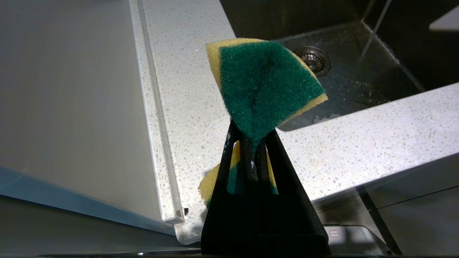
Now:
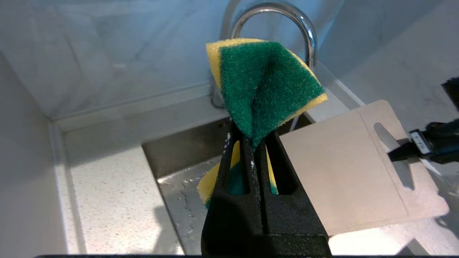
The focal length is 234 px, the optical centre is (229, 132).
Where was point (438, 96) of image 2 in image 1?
out of view
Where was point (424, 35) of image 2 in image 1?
out of view
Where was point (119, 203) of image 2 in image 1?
[186, 11]
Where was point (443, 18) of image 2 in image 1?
out of view
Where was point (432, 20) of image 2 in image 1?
out of view
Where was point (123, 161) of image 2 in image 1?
out of view
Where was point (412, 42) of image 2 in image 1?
out of view
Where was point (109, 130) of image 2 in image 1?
out of view
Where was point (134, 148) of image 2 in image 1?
out of view
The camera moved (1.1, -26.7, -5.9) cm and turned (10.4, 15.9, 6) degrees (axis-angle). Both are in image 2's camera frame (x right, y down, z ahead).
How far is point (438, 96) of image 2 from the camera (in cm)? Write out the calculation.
In image 1: out of view, so can't triangulate
Depth by eye: about 52.9 cm
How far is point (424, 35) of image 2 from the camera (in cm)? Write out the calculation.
In image 1: out of view, so can't triangulate
Depth by eye: about 52.3 cm
